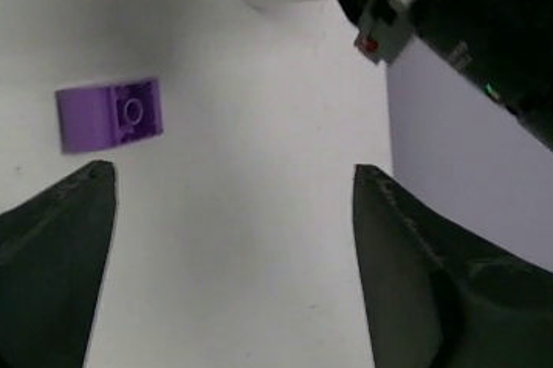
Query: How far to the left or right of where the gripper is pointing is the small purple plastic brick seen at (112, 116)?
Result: Compared with the fingertips, the small purple plastic brick seen at (112, 116) sits off to the side by 64 millimeters to the left.
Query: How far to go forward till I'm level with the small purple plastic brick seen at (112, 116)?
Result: Counting only the direction the gripper points, the small purple plastic brick seen at (112, 116) is ahead of the jaw tips by 102 millimeters.
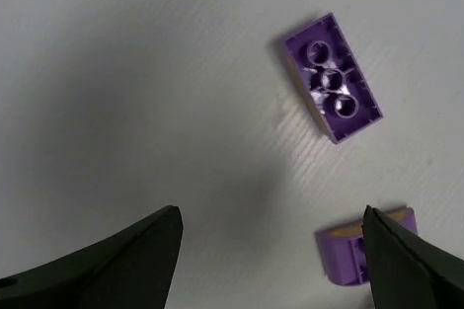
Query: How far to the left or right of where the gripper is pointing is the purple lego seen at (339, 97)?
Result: Compared with the fingertips, the purple lego seen at (339, 97) sits off to the side by 34 millimeters to the right.
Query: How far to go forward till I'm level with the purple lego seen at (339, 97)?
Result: Counting only the direction the gripper points, the purple lego seen at (339, 97) is ahead of the jaw tips by 84 millimeters.
